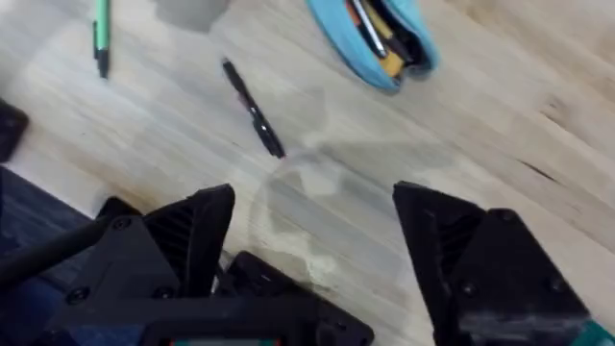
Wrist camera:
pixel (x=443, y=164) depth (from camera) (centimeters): 42.6
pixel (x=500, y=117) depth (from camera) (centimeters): 42.0
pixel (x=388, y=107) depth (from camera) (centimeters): 42.0
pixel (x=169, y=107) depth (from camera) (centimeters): 42.1
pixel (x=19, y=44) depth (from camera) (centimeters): 41.3
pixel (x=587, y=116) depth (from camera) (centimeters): 41.9
